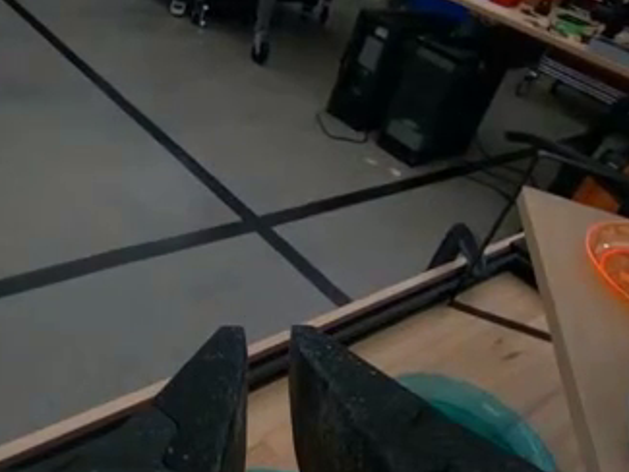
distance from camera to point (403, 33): 2.895 m
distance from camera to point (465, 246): 0.729 m
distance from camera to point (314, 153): 2.794 m
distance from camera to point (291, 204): 2.395 m
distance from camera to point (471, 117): 2.998 m
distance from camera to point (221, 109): 2.907 m
